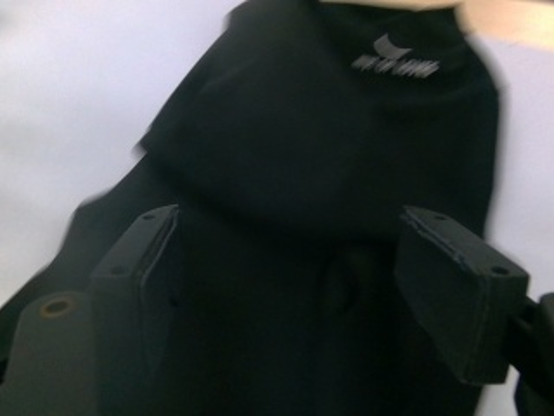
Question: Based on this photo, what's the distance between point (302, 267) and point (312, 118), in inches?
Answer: 3.2

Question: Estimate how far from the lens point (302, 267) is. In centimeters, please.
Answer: 16.1

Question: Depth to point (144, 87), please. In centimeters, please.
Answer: 25.4

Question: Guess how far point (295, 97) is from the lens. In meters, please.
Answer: 0.204

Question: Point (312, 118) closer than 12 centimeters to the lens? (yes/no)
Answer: no

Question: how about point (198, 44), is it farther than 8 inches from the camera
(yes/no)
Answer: yes

